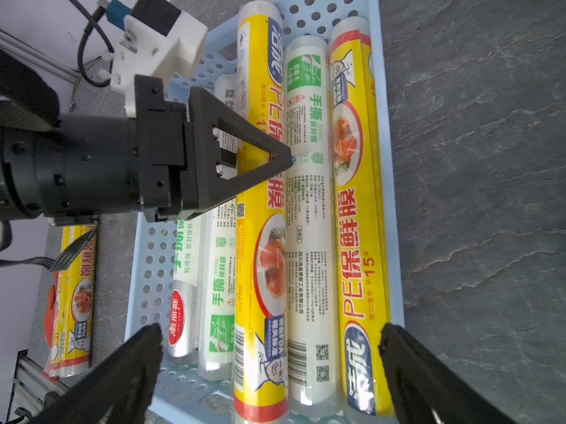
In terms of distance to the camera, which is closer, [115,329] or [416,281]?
[416,281]

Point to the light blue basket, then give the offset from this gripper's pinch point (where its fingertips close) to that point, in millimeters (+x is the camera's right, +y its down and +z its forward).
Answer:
[388,183], offset (66, -64, 46)

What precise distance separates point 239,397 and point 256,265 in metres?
0.084

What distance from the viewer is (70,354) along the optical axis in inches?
15.03

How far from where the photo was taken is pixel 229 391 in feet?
0.691

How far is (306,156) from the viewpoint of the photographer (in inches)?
8.14

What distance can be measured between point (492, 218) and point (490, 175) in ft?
0.098

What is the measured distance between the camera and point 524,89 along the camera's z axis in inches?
7.31

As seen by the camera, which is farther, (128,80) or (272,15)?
(272,15)

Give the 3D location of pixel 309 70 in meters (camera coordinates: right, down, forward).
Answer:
(0.024, -0.122, 0.219)

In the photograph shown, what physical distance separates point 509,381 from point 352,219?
0.138m

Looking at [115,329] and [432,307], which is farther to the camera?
[115,329]

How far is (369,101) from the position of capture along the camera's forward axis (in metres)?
0.200

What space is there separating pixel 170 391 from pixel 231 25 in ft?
1.075

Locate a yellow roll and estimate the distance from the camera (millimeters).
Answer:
(260, 256), 173 millimeters

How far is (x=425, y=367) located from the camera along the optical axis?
0.249ft

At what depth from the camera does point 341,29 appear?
0.217 m

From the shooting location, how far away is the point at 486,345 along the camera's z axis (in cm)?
17.6

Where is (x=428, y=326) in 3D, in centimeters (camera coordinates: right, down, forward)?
(11.0, 8.2, 19.1)
